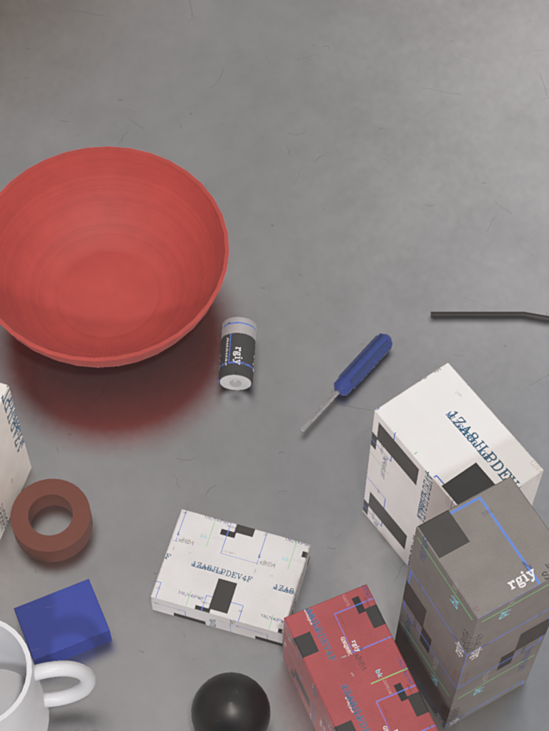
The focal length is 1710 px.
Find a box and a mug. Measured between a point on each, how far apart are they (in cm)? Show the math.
Box: pixel (230, 577), depth ≈ 119.1 cm
Mug: pixel (33, 692), depth ≈ 109.5 cm
Offset in the image plane ≈ 13.9 cm
Depth offset = 119.1 - 109.5 = 9.6 cm
Total distance = √(offset in the image plane² + depth offset²) = √(13.9² + 9.6²) = 16.9 cm
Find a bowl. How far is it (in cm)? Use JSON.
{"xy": [107, 255], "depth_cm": 134.7}
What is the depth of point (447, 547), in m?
1.001
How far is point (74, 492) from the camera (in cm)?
123.1
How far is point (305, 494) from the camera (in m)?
1.252
